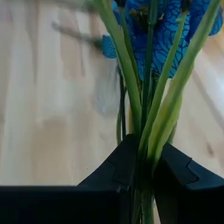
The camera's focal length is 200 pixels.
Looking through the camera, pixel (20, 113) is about 328 mm away.
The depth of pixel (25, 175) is 275 mm.
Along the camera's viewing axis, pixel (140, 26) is 105 mm out.
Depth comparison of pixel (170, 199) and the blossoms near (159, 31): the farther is the blossoms near (159, 31).
